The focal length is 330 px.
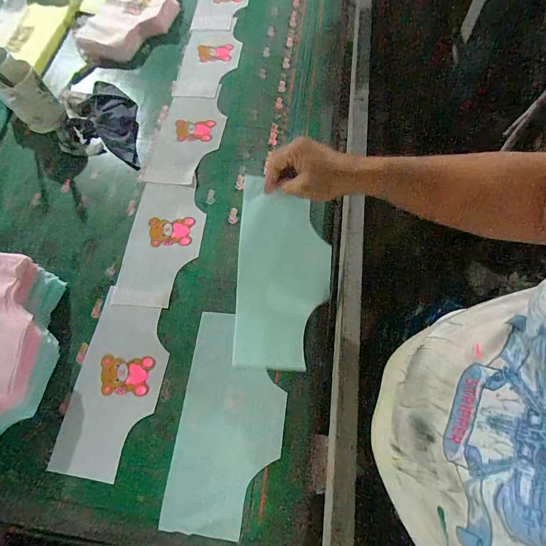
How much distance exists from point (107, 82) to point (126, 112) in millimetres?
134

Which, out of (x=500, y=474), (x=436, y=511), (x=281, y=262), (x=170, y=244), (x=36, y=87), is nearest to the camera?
(x=500, y=474)

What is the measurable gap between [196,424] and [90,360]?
0.202 metres

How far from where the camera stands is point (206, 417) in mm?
505

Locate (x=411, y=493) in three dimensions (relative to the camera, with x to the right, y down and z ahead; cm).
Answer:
(12.8, 20.3, 30.6)

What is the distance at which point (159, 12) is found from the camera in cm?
84.2

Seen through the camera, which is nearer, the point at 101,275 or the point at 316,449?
the point at 316,449

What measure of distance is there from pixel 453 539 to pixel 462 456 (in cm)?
6.2

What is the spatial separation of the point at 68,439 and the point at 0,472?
0.338 feet

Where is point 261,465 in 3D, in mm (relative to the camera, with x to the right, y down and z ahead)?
(-17, 272, 471)

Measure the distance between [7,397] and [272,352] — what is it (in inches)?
15.04

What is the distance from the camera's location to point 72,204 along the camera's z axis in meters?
0.669

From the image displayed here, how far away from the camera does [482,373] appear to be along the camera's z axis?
0.919ft

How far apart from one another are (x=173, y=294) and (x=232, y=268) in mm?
110

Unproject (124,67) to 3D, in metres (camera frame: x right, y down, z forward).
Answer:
(-0.361, -0.500, 0.809)

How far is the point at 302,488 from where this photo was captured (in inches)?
18.21

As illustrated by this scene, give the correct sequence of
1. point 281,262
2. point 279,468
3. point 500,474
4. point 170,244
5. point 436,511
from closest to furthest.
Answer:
1. point 500,474
2. point 436,511
3. point 279,468
4. point 281,262
5. point 170,244

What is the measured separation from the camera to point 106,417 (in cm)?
50.0

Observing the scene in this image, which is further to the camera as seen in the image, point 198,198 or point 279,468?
point 198,198

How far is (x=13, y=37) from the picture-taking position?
0.882 meters

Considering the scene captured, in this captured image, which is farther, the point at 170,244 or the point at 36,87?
the point at 36,87

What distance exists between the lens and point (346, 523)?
0.446 m

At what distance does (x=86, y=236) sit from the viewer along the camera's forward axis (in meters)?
0.638
